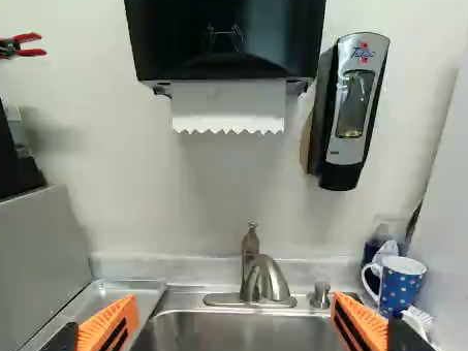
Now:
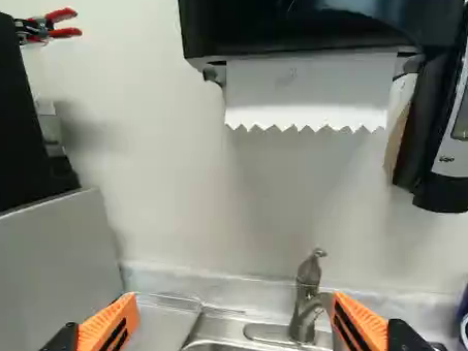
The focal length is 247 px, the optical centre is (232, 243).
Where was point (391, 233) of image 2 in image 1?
[310, 211]
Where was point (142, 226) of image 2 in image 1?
[106, 219]
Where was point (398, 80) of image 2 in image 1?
[300, 95]
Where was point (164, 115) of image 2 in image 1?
[122, 120]
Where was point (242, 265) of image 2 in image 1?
[198, 247]
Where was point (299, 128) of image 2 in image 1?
[226, 131]
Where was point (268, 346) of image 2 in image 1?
[225, 308]
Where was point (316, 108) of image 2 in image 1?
[238, 117]
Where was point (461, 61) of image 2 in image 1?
[336, 82]
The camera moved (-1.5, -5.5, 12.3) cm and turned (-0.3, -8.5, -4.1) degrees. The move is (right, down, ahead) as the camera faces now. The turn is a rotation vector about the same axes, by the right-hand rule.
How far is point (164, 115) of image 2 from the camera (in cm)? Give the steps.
In image 1: (122, 120)
Lens distortion: small
With the camera's turn undone = (122, 120) rotated by (0.3, 8.5, 4.1) degrees = (172, 119)
Disparity in x = 172 − 164 = 8 px, too small to triangulate
Estimated depth ≈ 53.3 cm
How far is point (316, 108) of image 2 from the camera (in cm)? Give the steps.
In image 1: (238, 117)
Lens distortion: small
With the camera's turn undone = (238, 117) rotated by (0.3, 8.5, 4.1) degrees = (284, 115)
Disparity in x = 284 − 316 = -32 px
Pixels from centre = 284 − 232 = 52 px
Depth = (focal length × move right − pixels from centre × move ahead) ÷ disparity = (247 × (-1.5) − 52 × 12.3) ÷ (-32) = (-370.5 − 639.6) ÷ (-32) = -1010.1 ÷ (-32) = 31.6 cm
